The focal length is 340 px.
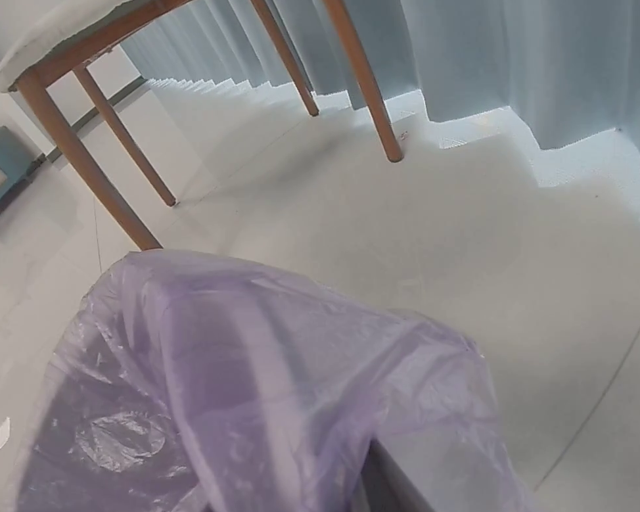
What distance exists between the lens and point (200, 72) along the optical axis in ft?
4.425

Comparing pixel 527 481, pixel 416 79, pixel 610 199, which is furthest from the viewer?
pixel 416 79

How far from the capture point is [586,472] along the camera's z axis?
213 mm

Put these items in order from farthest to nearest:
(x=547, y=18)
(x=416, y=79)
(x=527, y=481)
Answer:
(x=416, y=79) → (x=547, y=18) → (x=527, y=481)

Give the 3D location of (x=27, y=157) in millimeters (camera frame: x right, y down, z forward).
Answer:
(-2269, -770, 2072)

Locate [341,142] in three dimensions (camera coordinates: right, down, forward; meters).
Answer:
(0.045, -0.238, 0.696)

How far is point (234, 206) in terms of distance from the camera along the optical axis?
712 mm

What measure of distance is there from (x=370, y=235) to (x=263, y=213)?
0.243 m

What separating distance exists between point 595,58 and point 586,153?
15.7 centimetres

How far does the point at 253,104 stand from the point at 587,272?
1.048m

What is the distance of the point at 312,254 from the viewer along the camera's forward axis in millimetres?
523

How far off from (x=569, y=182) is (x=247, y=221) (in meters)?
0.552

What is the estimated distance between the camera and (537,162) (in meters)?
0.449

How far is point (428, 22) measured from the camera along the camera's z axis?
0.442 metres

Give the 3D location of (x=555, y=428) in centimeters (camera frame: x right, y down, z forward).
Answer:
(21.3, 15.5, 24.9)

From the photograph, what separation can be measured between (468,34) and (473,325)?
0.431 meters

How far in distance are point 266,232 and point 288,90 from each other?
0.641 m

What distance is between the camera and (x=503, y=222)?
16.29 inches

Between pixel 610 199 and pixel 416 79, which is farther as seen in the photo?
pixel 416 79

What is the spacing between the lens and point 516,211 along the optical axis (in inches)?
16.35

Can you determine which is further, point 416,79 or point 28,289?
point 28,289

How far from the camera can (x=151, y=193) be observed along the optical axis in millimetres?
939

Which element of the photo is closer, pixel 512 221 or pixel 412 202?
pixel 512 221
